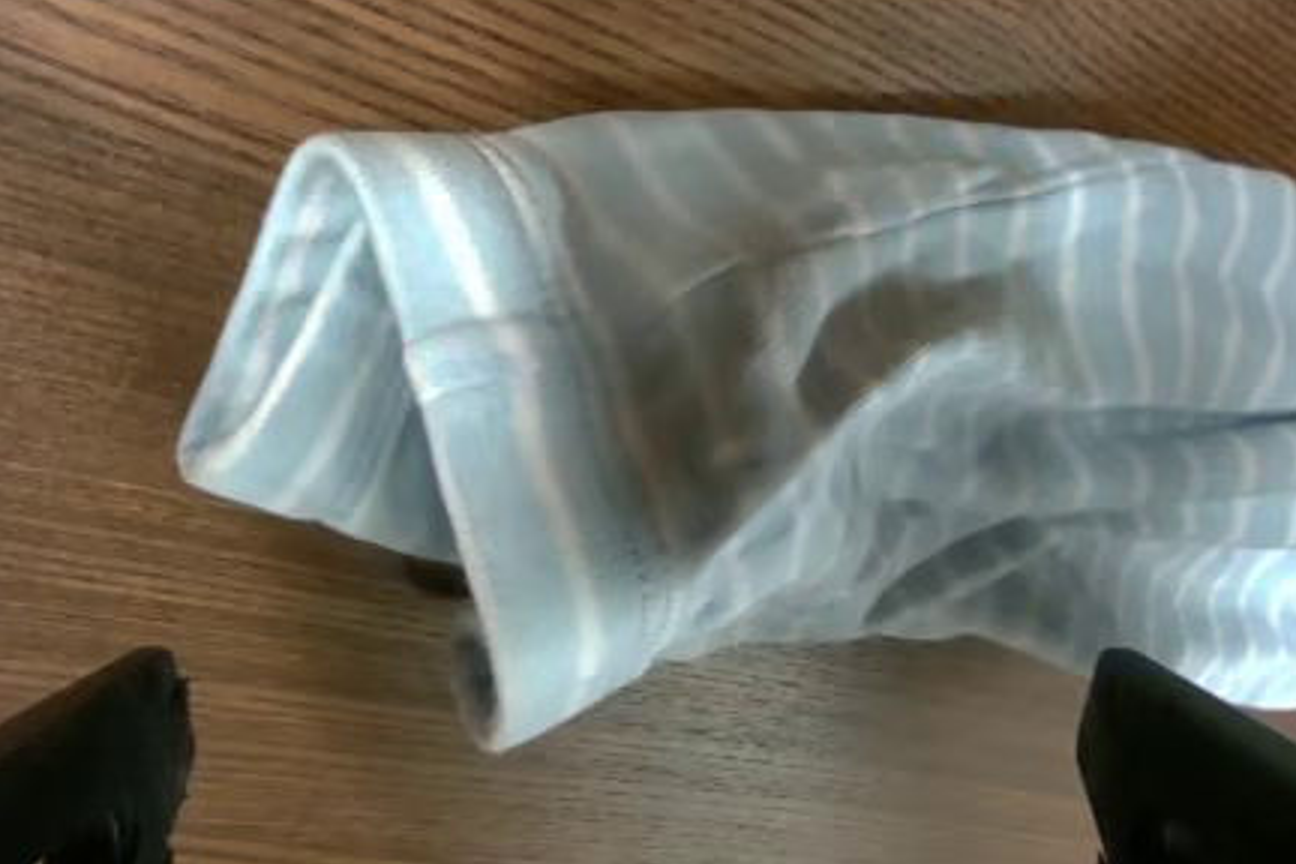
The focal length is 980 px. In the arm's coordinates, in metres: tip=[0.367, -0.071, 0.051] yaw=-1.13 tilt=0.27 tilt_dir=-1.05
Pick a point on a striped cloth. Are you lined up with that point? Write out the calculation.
Striped cloth: at (772, 376)
Where the gripper would land: (564, 495)
Gap right in the picture ~ 0.032 m
Gap up in the picture ~ 0.009 m
Picture right, in the arm's axes = (cos(yaw), sin(yaw)) = (cos(-1.13), sin(-1.13)) = (0.427, -0.904)
Picture up, in the arm's axes = (-sin(yaw), cos(yaw)) = (0.904, 0.427)
Move = gap right * picture right + gap up * picture up = 0.032 * (0.427, -0.904) + 0.009 * (0.904, 0.427) = (0.022, -0.025) m
Goal = tip + move = (0.367, -0.071) + (0.022, -0.025) = (0.389, -0.096) m
Length of the move = sqrt(0.022**2 + (-0.025)**2) = 0.033 m
Lined up (within 0.02 m)? 0.033 >= 0.02, so no
